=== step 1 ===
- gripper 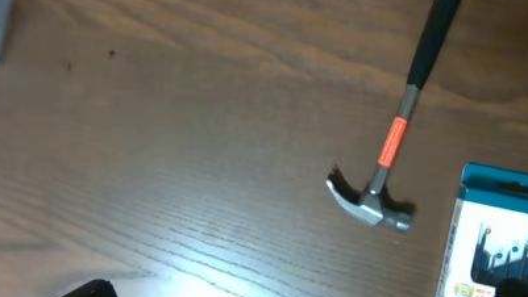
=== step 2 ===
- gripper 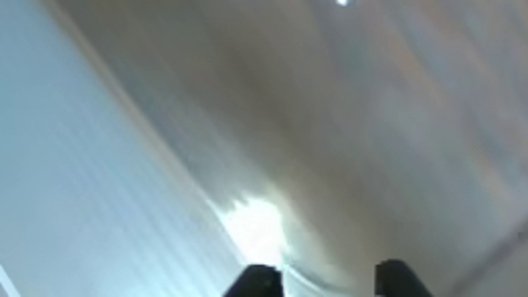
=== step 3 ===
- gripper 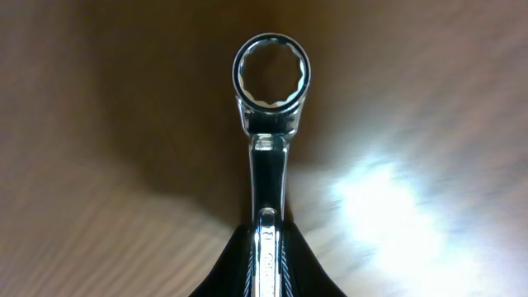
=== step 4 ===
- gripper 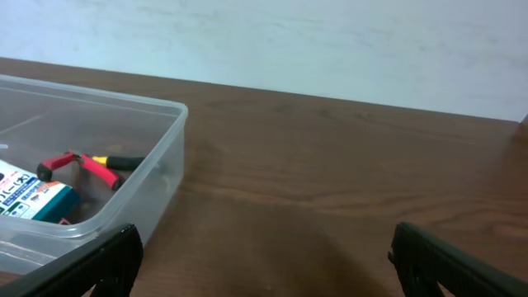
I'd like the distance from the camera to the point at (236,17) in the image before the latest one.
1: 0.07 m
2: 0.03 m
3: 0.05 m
1
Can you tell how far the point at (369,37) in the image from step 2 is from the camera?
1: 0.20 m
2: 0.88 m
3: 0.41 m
1
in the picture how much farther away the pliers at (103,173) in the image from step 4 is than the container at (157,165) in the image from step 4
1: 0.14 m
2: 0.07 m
2
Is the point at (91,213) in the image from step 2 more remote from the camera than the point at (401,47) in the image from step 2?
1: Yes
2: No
1
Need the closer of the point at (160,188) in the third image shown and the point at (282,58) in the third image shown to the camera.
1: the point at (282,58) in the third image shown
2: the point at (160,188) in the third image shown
1
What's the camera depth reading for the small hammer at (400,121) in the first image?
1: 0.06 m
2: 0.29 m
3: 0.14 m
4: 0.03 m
2
